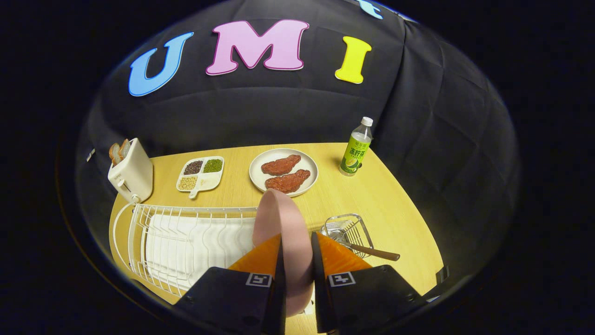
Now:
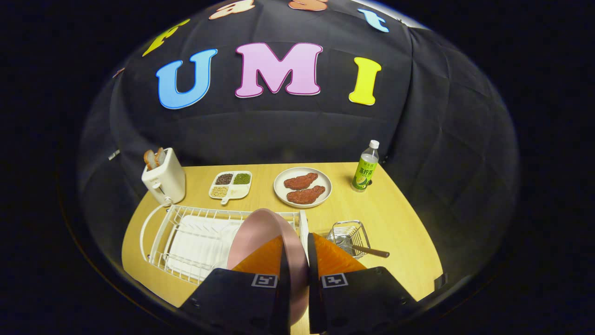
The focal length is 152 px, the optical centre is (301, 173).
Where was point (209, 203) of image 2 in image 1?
[177, 197]
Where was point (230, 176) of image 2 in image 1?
[200, 163]
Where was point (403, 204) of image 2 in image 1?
[397, 189]
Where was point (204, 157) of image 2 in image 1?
[173, 145]
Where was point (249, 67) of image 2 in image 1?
[224, 43]
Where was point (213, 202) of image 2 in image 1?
[181, 196]
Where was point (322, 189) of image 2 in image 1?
[307, 173]
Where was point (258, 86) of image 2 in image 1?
[232, 62]
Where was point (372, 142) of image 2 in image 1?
[364, 119]
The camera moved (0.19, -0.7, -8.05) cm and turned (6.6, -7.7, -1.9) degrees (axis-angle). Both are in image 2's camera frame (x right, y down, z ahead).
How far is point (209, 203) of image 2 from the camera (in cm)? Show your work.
In image 1: (177, 197)
Lens distortion: too large to triangulate
Depth ≈ 44.9 cm
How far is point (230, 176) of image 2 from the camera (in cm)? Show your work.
In image 1: (200, 163)
Lens distortion: too large to triangulate
Depth ≈ 56.5 cm
